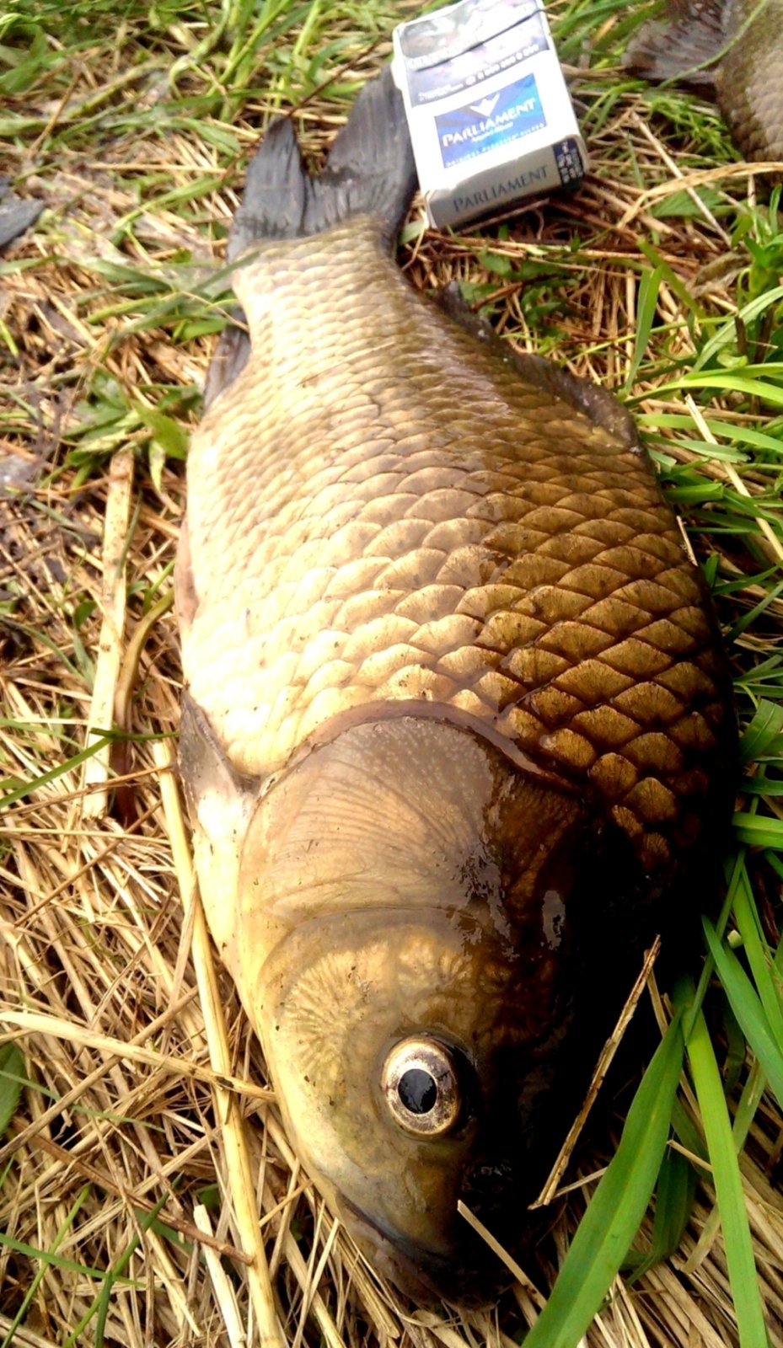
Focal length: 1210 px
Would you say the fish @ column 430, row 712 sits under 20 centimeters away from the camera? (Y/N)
N
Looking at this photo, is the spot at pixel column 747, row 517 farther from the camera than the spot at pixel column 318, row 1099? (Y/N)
Y
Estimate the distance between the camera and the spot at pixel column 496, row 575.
30.2 centimeters
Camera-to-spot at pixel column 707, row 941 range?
31.1 centimeters
